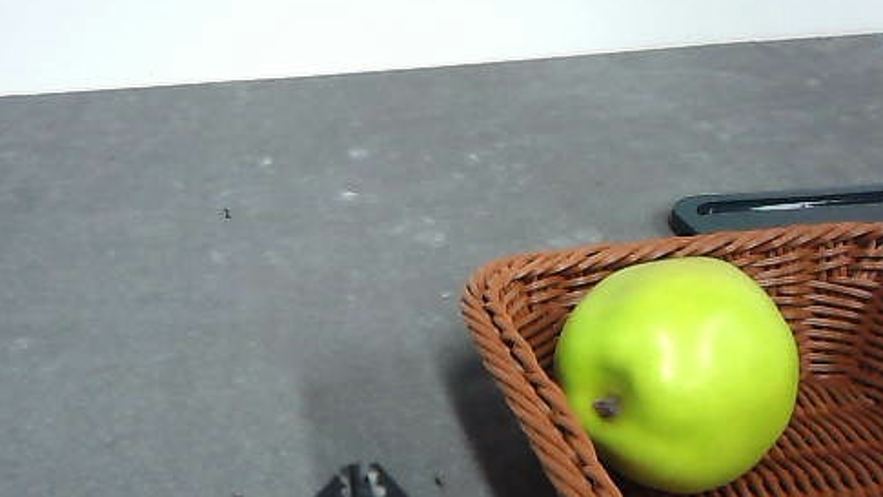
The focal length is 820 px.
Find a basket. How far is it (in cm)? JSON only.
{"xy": [530, 381], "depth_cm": 24.7}
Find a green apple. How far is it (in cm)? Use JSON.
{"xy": [678, 374], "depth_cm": 23.7}
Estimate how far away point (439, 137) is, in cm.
60.2
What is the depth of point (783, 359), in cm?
25.0
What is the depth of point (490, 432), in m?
0.325
